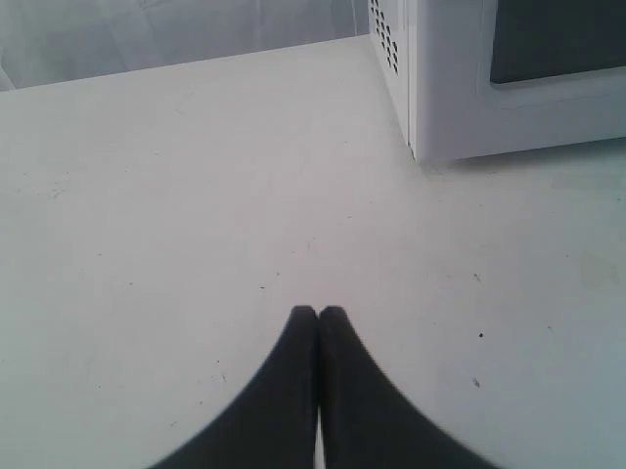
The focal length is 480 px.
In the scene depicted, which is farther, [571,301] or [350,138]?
[350,138]

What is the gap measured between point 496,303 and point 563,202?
0.13 meters

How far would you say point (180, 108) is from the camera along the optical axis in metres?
0.62

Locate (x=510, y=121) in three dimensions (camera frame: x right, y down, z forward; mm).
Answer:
(168, -77, 409)

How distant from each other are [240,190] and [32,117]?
1.274ft

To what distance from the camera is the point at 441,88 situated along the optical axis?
388 millimetres

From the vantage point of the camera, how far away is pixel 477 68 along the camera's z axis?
383 mm

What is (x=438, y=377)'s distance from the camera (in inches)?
10.84

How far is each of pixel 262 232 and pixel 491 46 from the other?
0.23m

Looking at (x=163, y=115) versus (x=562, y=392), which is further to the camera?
(x=163, y=115)

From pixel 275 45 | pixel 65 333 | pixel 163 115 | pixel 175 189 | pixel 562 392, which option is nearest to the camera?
pixel 562 392

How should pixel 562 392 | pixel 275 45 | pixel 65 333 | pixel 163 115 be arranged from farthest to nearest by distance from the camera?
1. pixel 275 45
2. pixel 163 115
3. pixel 65 333
4. pixel 562 392

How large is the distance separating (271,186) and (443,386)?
0.821 feet

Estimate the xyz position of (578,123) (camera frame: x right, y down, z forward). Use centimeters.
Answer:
(22.9, -7.7, 41.7)

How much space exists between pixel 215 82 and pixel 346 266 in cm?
41.0

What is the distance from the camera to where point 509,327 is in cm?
29.9

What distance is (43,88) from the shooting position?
739 mm

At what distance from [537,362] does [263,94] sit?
1.489 ft

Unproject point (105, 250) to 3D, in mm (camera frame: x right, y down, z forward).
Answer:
(-177, 32, 416)

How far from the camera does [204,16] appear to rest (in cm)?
79.4

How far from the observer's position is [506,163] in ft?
1.45

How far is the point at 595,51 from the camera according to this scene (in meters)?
0.39
